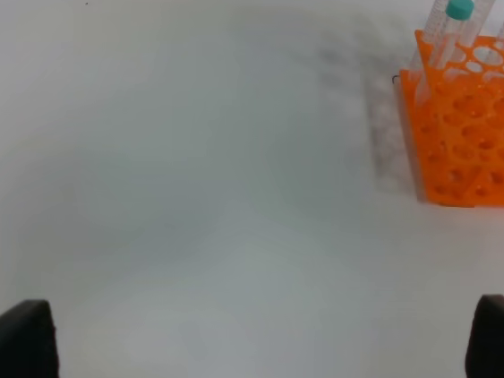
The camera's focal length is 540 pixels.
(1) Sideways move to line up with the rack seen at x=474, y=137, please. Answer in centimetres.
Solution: 18.6 right
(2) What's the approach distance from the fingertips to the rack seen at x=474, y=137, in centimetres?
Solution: 34.0
